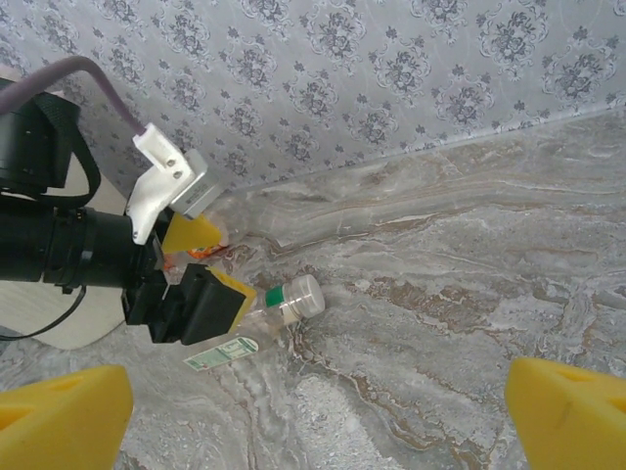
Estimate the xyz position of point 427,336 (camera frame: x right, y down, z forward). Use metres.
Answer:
(0.098, 0.087, 0.329)

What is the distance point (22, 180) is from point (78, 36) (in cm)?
37.0

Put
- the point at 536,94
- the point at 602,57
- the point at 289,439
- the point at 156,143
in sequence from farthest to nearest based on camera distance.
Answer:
1. the point at 536,94
2. the point at 602,57
3. the point at 289,439
4. the point at 156,143

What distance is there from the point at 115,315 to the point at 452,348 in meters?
0.438

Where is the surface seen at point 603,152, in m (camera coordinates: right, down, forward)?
(0.284, -0.082, 0.372)

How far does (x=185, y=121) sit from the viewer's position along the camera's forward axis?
1.866ft

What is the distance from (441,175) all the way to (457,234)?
9.3cm

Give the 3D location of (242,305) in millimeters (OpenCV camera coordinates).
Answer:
(-58, 56, 304)

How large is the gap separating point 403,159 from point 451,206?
114 mm

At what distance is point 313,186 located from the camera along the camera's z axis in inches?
21.39

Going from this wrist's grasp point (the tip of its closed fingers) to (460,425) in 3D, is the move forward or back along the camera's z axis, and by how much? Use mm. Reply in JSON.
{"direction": "forward", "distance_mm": 182}

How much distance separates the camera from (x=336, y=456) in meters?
0.298

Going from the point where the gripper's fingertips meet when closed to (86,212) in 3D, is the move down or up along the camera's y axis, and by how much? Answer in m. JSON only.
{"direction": "up", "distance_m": 0.051}

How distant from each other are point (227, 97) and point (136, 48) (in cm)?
12.8

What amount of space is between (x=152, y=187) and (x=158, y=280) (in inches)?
2.70

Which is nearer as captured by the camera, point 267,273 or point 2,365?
point 267,273

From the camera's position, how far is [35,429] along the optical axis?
65 mm

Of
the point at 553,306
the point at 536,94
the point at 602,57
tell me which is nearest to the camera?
the point at 553,306

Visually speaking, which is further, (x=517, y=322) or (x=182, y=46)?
(x=182, y=46)

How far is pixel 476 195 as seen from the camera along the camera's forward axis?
406 millimetres

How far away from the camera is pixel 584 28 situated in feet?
1.223

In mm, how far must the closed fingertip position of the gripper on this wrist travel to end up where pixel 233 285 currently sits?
216

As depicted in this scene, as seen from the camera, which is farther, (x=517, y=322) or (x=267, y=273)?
(x=267, y=273)

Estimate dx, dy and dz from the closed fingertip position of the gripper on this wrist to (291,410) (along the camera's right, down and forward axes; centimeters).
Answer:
(-2.1, 12.1, 24.5)

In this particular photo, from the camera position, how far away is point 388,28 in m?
0.410

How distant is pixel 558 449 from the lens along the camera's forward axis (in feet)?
0.247

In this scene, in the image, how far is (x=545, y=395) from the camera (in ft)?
0.257
